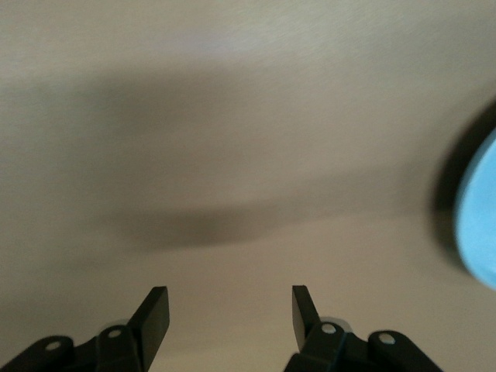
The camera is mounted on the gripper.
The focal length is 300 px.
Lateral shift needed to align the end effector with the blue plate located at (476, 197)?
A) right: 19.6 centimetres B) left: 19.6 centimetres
A) right: 19.6 centimetres
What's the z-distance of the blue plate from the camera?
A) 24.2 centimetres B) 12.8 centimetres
A) 24.2 centimetres
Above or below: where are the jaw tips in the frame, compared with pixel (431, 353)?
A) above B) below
A) above
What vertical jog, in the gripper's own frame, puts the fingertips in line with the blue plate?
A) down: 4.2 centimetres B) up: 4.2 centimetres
B) up: 4.2 centimetres
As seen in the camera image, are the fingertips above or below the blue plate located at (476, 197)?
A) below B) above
A) below
